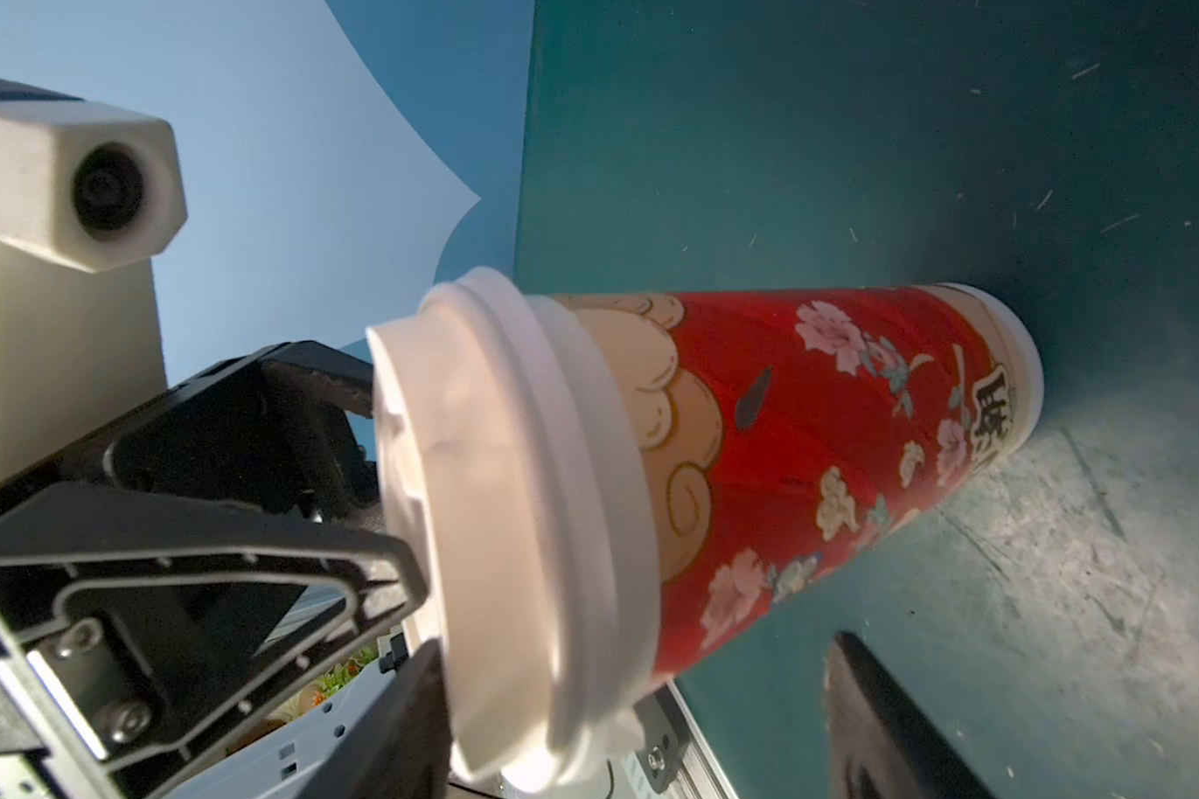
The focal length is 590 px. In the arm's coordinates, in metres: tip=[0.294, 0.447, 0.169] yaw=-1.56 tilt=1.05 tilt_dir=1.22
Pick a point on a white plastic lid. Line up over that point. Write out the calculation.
White plastic lid: pixel (501, 525)
Going straight down, the gripper lands at: (701, 661)
Error right in the image ≈ -0.003 m
Error up in the image ≈ 0.030 m
Image right, in the arm's axes = (cos(yaw), sin(yaw)) = (cos(-1.56), sin(-1.56)) = (0.011, -1.000)
Image up, in the arm's axes = (-sin(yaw), cos(yaw)) = (1.000, 0.011)
Move = error right * image right + error up * image up = -0.003 * (0.011, -1.000) + 0.030 * (1.000, 0.011) = (0.030, 0.003) m
New position = tip + move = (0.294, 0.447) + (0.030, 0.003) = (0.324, 0.450) m
Distance to move = sqrt(0.030^2 + 0.003^2) = 0.030 m
Lined up before moving (within 0.02 m)? 0.030 >= 0.02, so no
